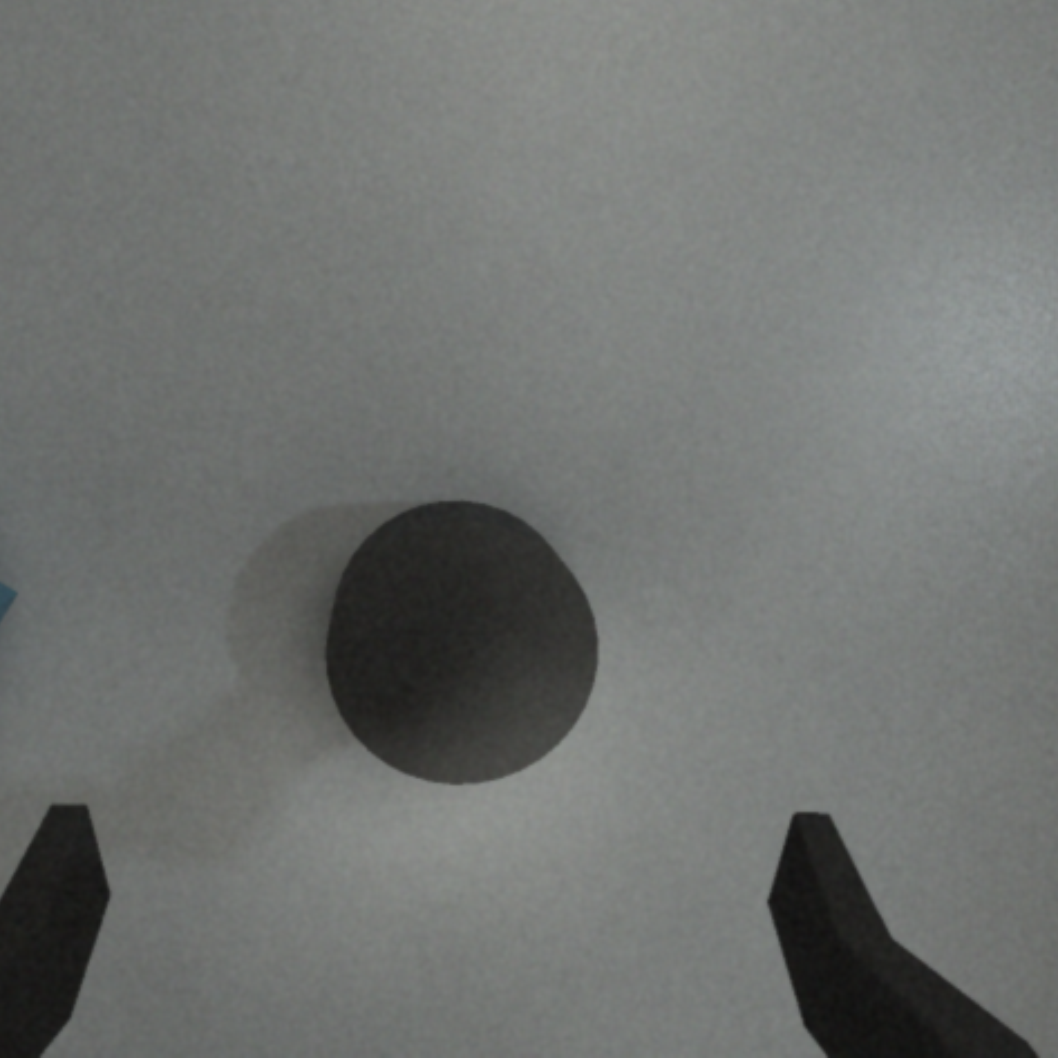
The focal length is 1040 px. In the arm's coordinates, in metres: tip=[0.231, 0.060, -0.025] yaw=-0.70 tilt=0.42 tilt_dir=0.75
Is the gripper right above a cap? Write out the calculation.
Cap: pixel (459, 645)
Going straight down, the gripper lands at: (426, 713)
Gap right in the picture ≈ 0.007 m
Gap up in the picture ≈ 0.014 m
Picture right, in the arm's axes = (cos(yaw), sin(yaw)) = (cos(-0.70), sin(-0.70)) = (0.765, -0.644)
Picture up, in the arm's axes = (-sin(yaw), cos(yaw)) = (0.644, 0.765)
Move = gap right × picture right + gap up × picture up = 0.007 × (0.765, -0.644) + 0.014 × (0.644, 0.765) = (0.014, 0.006) m
Target = tip + move = (0.231, 0.060) + (0.014, 0.006) = (0.245, 0.066) m
Distance to move = √(0.014² + 0.006²) = 0.015 m
Lined up (within 0.02 m)? 0.015 < 0.02, so yes
